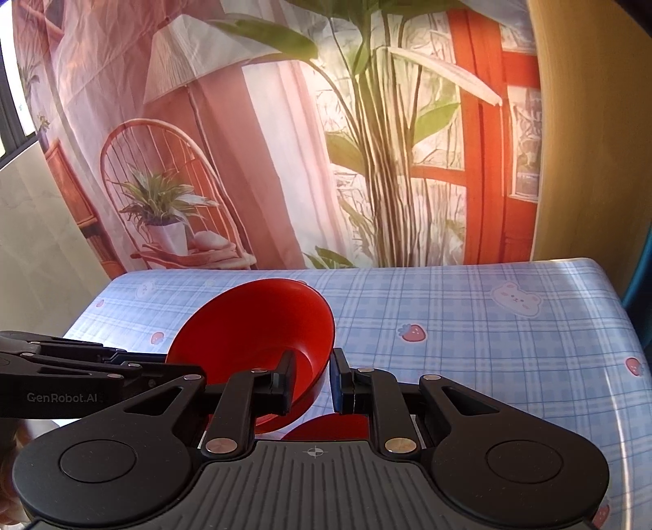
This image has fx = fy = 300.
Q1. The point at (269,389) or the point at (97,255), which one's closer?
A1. the point at (269,389)

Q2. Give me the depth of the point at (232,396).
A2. 77 millimetres

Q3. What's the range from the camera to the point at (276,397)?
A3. 92 millimetres

